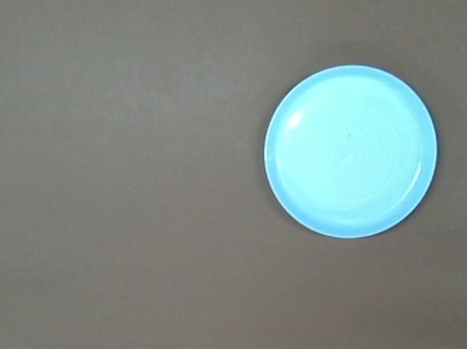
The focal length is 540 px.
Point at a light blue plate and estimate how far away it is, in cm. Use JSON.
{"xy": [351, 143], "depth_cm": 59.8}
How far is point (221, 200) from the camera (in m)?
0.634
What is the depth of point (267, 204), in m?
0.628
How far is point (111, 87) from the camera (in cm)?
62.7
